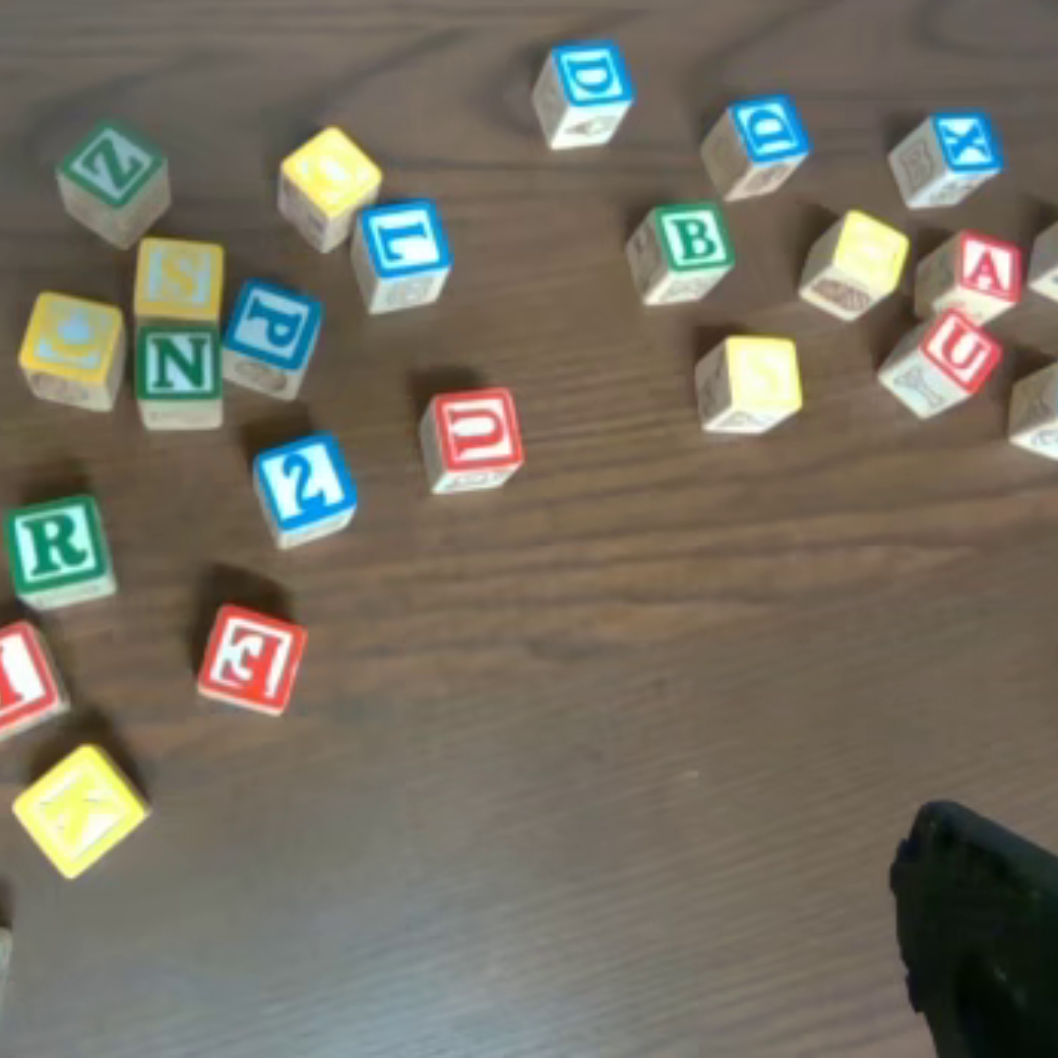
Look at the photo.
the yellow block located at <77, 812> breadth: 1.2 in
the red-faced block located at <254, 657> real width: 1.2 in
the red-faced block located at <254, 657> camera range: 13.0 in
